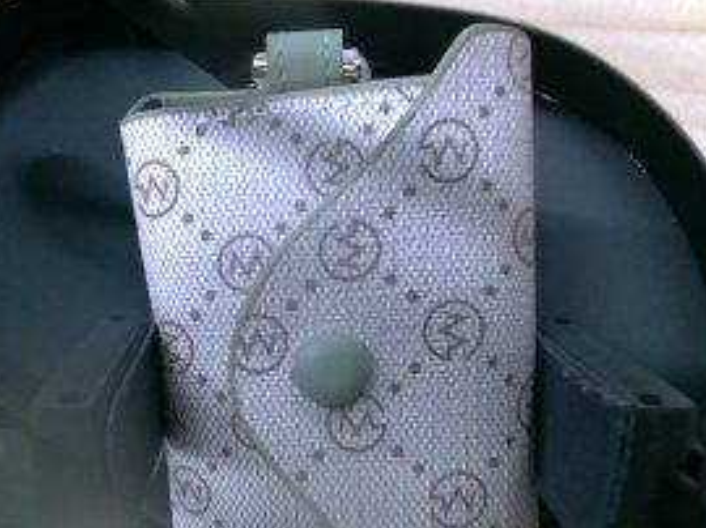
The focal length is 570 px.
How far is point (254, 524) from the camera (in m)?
0.084
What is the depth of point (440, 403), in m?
0.078
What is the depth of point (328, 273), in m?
0.077
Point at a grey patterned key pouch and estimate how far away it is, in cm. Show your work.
Location: (333, 197)
Opposite edges: (161, 328), (532, 322)
Size in the image = √((532 - 161)² + (328 - 322)²) = 371 px
True size ≈ 5.3 cm
Distance = focal length × true size / size in the image = 570 × 5.3 / 371 = 8.1 cm
